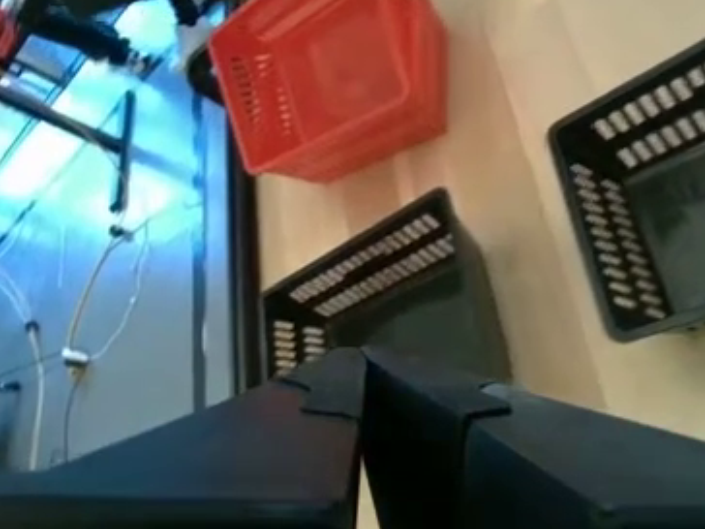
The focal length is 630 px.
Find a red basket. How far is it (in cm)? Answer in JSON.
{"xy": [330, 59], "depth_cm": 50.7}
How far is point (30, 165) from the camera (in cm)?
463.6
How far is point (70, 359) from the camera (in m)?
3.113
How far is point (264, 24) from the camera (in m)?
0.501
